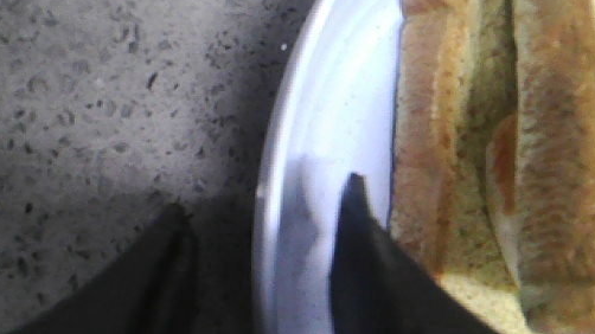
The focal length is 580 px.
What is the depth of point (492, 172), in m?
0.15
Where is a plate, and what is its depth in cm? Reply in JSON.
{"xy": [331, 124], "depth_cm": 14.8}
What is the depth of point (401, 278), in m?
0.09
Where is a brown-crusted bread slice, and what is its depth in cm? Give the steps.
Position in the image: (458, 91)
Endpoints: (397, 114), (499, 119)
Apparent span = sqrt((499 - 397)^2 + (119 - 114)^2) = 102 px
Real span: about 2.6 cm
Depth = focal length * real span / apparent span = 580 * 2.6 / 102 = 14.8 cm
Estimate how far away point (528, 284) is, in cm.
11.2
